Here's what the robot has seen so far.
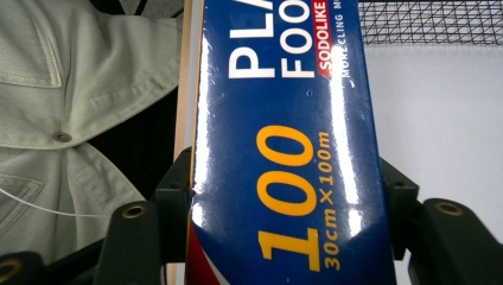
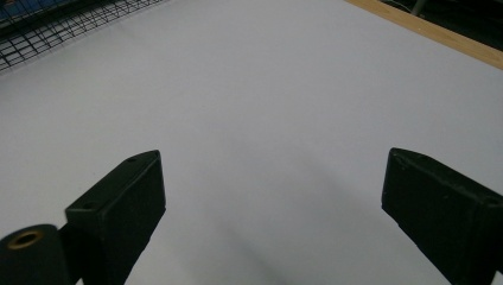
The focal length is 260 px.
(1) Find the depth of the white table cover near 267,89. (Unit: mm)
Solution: ~246 mm
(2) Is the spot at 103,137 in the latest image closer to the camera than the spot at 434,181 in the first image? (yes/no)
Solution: yes
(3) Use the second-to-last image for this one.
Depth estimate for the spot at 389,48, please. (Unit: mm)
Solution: ~297 mm
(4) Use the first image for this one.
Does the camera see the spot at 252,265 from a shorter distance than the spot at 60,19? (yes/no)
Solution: yes
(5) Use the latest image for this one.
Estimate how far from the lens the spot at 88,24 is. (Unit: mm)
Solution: ~294 mm
